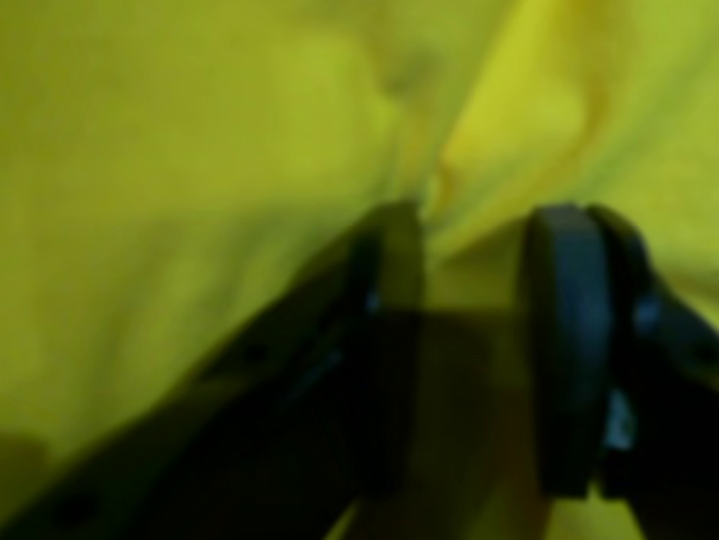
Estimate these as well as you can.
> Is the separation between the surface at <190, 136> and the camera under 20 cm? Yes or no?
Yes.
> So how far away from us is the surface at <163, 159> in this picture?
The camera is 10.9 cm from the surface at <163, 159>.
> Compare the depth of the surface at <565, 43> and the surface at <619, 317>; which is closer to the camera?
The surface at <619, 317>, I think.
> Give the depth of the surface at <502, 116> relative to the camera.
11.9 cm or so.
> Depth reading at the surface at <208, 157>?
Roughly 11.0 cm.
